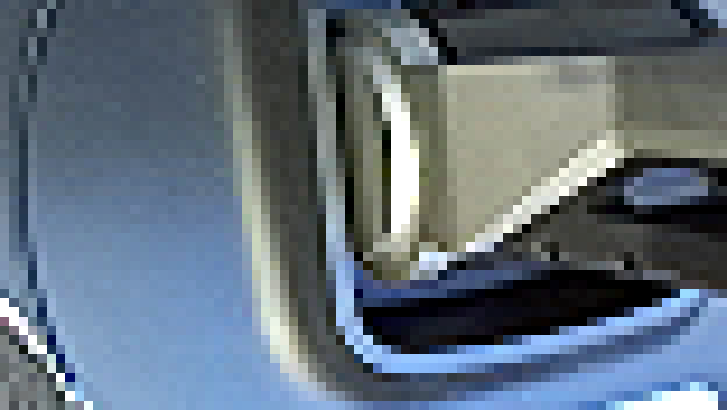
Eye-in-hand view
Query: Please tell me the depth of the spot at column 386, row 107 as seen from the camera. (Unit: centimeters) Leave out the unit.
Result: 38.1
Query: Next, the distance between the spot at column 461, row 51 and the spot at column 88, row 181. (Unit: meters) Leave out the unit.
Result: 0.186
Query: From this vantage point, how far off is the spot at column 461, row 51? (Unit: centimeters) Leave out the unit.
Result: 37.6
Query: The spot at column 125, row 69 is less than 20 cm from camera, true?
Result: no
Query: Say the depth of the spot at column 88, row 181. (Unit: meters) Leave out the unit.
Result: 0.394
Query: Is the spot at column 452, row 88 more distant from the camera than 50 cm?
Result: no
